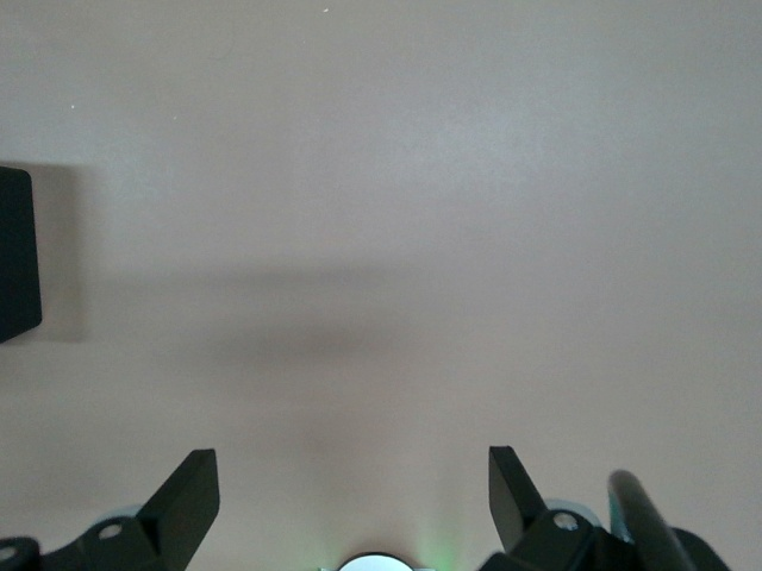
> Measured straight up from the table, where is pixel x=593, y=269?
about 0.0 centimeters
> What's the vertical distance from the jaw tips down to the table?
about 47.6 centimeters
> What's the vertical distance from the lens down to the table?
about 62.4 centimeters
